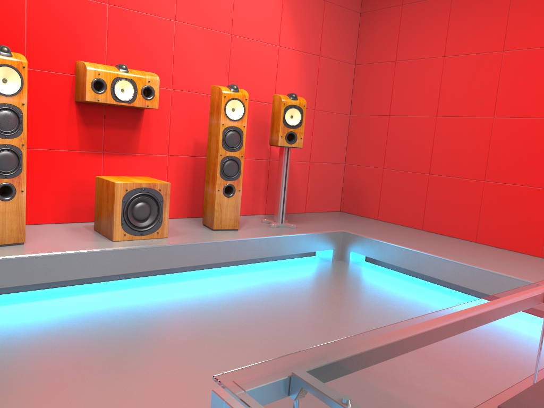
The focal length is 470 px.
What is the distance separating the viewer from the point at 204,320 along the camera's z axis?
7.88 feet

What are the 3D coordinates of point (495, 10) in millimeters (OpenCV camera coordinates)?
(1728, -1494, 3644)

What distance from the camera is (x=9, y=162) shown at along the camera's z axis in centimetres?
248

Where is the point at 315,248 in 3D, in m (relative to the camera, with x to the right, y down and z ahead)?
(0.34, 0.35, 3.67)

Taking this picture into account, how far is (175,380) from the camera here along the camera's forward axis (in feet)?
5.88

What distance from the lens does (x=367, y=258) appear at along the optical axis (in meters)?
3.91

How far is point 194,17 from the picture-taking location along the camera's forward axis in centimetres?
359

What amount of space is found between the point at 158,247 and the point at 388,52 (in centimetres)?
293

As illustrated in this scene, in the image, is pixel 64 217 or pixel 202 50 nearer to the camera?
pixel 64 217

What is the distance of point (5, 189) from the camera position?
2.70 m

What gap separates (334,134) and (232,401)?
14.4ft

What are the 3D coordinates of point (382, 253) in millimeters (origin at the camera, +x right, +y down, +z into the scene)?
(830, 374, 3545)

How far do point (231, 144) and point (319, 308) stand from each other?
133cm

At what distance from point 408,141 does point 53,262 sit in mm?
3119

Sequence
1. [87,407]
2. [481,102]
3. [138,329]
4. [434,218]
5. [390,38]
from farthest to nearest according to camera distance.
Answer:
[390,38] > [434,218] > [481,102] > [138,329] > [87,407]

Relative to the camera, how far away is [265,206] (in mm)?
4315

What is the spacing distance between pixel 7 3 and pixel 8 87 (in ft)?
2.46

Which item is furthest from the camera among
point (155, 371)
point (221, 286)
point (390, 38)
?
point (390, 38)

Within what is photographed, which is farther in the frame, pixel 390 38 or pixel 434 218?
pixel 390 38

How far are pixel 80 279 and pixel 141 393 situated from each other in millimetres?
1294

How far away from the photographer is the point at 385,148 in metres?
4.48

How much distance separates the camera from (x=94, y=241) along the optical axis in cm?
281

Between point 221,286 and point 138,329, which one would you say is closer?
point 138,329
